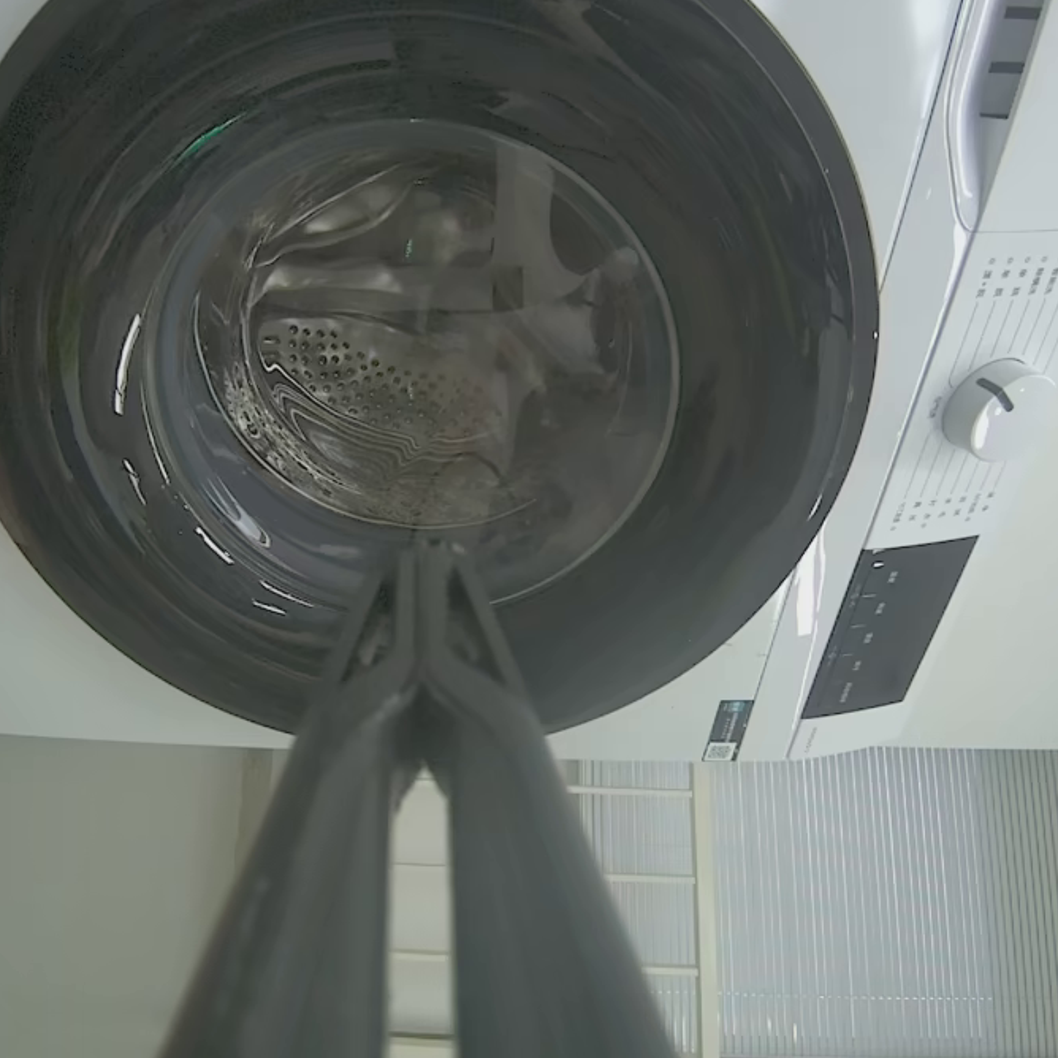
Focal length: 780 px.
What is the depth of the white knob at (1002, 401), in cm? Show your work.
Physical size ~ 5.7 cm
Edge pixels: (976, 455), (1022, 362)
Size in the image = sqrt((1022 - 976)**2 + (455 - 362)**2) = 104 px
Distance from the camera = focal length * physical size / size in the image = 780 * 5.7 / 104 = 42.8 cm
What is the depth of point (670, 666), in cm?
49.7
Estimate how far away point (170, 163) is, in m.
0.38
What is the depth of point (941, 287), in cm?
41.2
